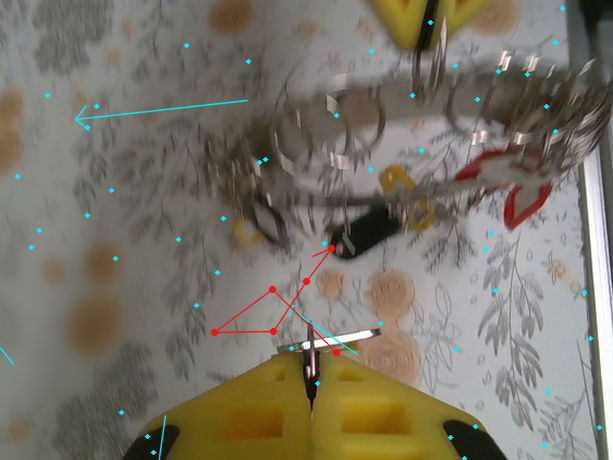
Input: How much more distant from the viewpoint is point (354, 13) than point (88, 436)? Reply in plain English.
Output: Point (354, 13) is 61 millimetres farther back.
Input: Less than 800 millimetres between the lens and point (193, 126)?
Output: yep
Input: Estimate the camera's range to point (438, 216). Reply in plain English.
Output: Its depth is about 275 millimetres.
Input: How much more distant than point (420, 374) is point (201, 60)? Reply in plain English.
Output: Roughly 84 millimetres.
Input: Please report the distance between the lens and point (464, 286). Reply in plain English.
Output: Roughly 261 millimetres.
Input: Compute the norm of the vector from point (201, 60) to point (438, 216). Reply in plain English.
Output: About 220 millimetres apart.
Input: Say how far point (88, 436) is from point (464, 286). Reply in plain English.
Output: Somewhere around 253 millimetres.
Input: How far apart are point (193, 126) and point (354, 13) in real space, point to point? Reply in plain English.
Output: approx 154 millimetres
